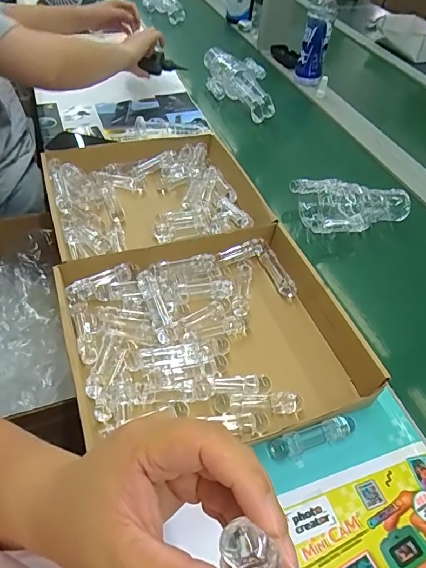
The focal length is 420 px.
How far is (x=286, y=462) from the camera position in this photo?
440 millimetres

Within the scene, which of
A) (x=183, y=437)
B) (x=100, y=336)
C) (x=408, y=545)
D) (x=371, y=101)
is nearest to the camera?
(x=183, y=437)

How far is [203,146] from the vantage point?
2.545ft

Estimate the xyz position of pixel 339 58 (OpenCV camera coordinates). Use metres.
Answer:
(0.436, -0.776, 1.459)

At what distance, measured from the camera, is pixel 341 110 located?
107.6cm

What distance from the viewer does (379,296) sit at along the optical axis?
828 mm

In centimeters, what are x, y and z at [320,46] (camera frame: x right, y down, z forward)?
(27.0, -59.4, 106.1)

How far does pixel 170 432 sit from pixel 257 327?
0.395 metres

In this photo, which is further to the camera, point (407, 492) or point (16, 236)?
point (16, 236)

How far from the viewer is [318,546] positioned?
1.280 feet

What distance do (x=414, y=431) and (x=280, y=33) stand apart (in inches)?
50.93

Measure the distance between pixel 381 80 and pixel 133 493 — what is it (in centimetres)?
159.0

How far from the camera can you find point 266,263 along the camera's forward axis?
616 mm

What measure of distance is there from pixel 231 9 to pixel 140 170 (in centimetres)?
99.1

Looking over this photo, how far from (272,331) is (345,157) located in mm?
824

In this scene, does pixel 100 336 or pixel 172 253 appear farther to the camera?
pixel 172 253

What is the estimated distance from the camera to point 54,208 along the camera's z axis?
2.056ft

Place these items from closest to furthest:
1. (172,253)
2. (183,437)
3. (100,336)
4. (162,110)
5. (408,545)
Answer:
(183,437) → (408,545) → (100,336) → (172,253) → (162,110)

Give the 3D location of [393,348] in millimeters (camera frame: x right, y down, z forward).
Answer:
(360, 129, 848)

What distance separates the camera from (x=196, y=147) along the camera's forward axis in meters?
0.774

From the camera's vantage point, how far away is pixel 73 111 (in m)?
0.952

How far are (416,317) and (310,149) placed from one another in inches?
24.87

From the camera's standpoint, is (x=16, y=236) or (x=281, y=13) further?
(x=281, y=13)
